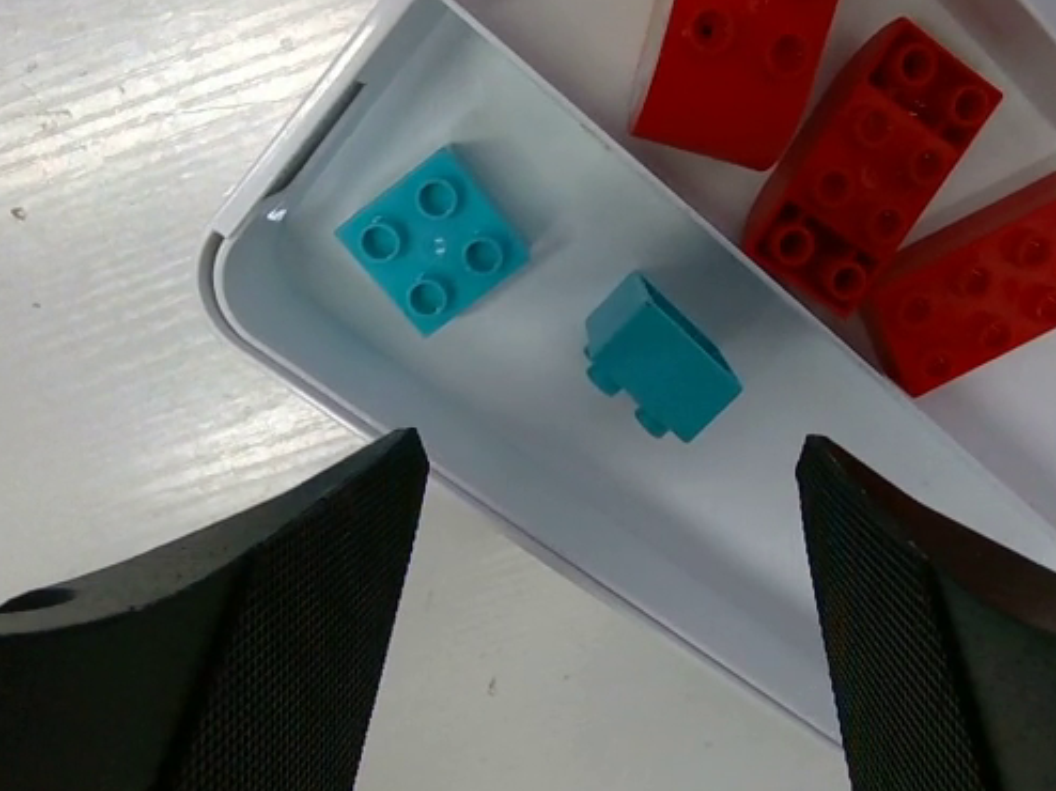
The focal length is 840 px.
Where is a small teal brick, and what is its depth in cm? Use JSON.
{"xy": [432, 240], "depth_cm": 18.6}
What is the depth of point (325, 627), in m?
0.106
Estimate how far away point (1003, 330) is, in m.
0.204
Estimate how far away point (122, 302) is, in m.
0.204
